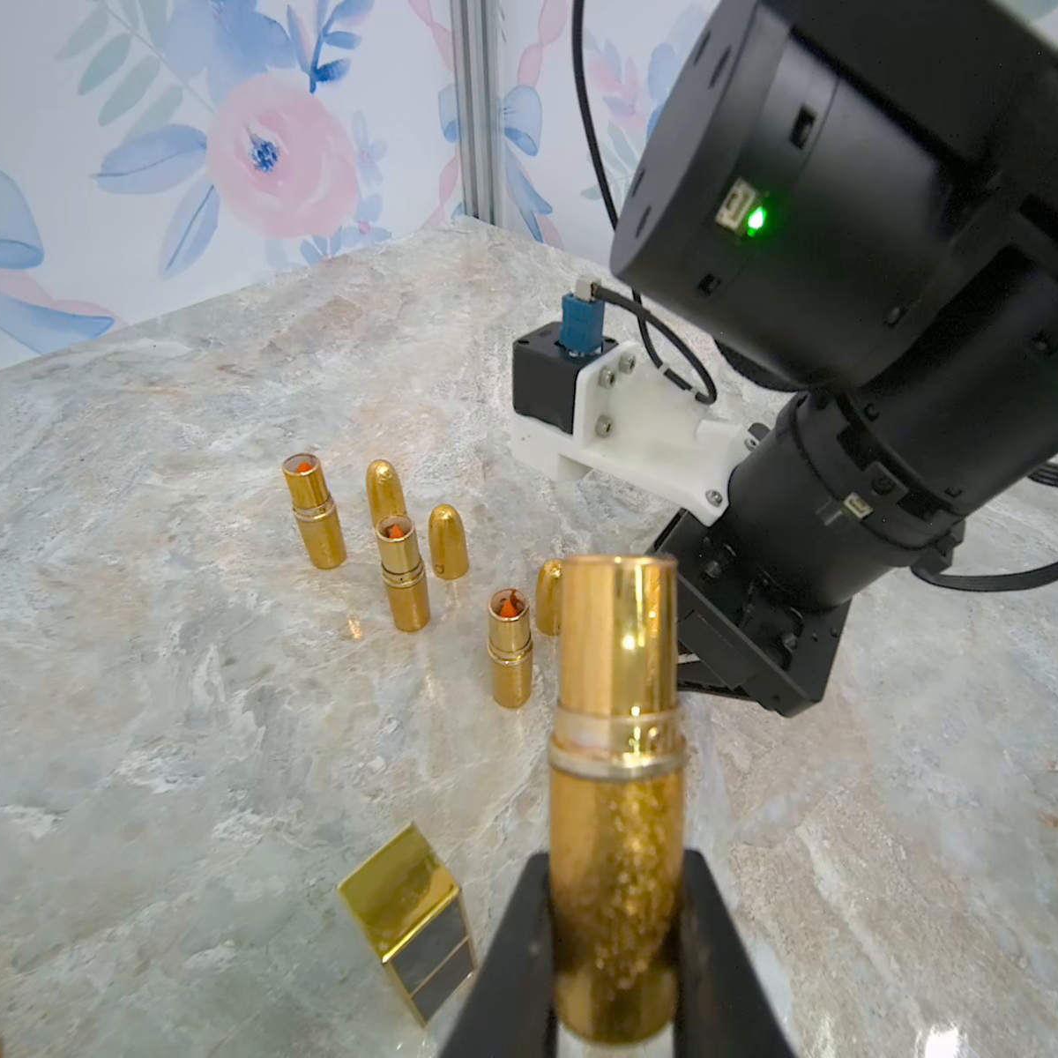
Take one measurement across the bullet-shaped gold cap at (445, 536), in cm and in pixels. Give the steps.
Real size ≈ 4.1 cm
Edges: (441, 504), (452, 579)
Size in pixels = √((452 - 441)² + (579 - 504)²) = 76 px
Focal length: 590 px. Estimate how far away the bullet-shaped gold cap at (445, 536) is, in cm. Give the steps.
Distance from the camera = focal length × real size / size in pixels = 590 × 4.1 / 76 = 31.8 cm
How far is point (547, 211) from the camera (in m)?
0.701
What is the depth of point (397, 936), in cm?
14.4
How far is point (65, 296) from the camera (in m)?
0.445
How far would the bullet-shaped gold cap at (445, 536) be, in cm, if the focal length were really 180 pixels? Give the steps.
Distance from the camera = focal length × real size / size in pixels = 180 × 4.1 / 76 = 9.7 cm
